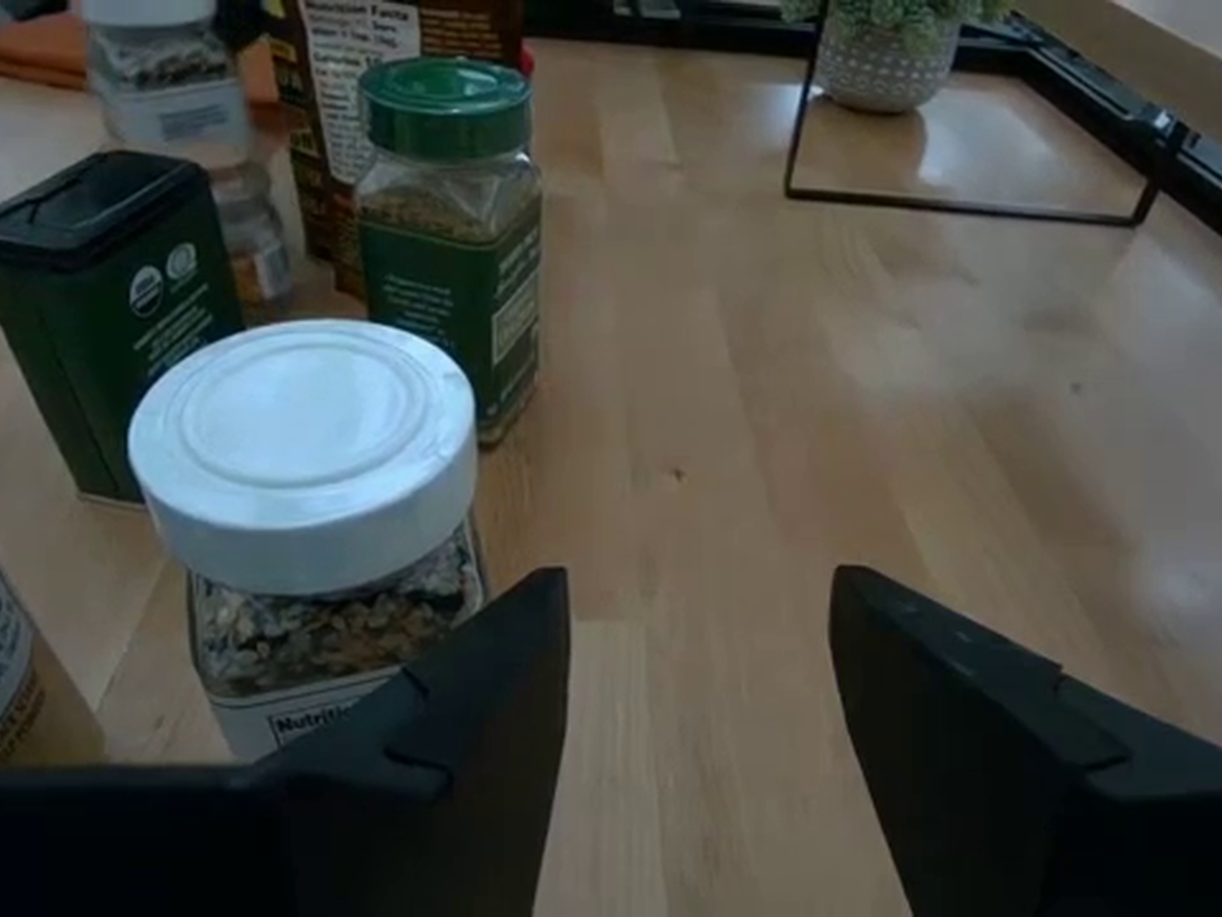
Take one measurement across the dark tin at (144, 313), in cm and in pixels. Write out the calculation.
Actual span ≈ 6.0 cm
Endpoints: (21, 373), (230, 273)
Span in the image = √((230 - 21)² + (373 - 273)²) = 232 px
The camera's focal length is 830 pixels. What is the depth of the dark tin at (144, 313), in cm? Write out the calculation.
Depth = focal length · actual span / span in the image = 830 · 6.0 / 232 = 21.5 cm
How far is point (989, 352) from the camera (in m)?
0.345
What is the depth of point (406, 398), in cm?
11.5
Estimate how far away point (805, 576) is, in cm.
24.1
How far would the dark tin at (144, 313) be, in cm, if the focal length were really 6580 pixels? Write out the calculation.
Depth = focal length · actual span / span in the image = 6580 · 6.0 / 232 = 170.2 cm
